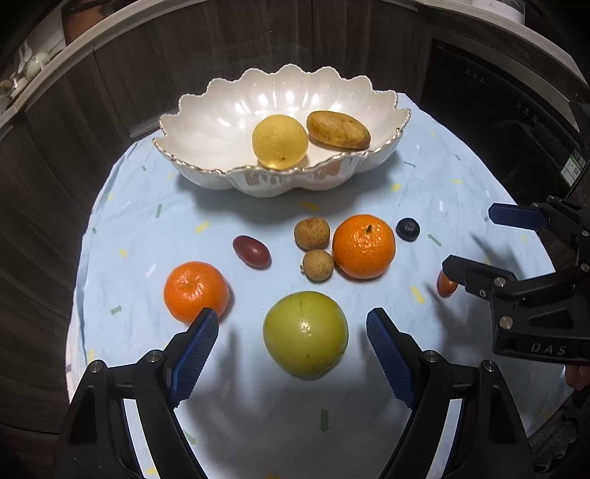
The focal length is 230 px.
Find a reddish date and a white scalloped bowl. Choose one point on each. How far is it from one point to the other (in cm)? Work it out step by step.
Reddish date: at (249, 248), depth ≈ 16.8 cm
White scalloped bowl: at (205, 140), depth ≈ 24.9 cm
Gap across the image ≈ 15.9 cm
Depth gap = 24.9 - 16.8 = 8.1 cm
Straight-line distance = sqrt(gap across the image^2 + depth gap^2) = sqrt(15.9^2 + 8.1^2) = 17.8 cm
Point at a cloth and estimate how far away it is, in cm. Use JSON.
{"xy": [250, 419], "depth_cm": 11.4}
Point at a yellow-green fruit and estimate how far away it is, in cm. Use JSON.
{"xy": [306, 328], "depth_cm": 10.8}
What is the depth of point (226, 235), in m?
0.190
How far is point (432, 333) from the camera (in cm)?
13.6
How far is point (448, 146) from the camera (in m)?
0.249
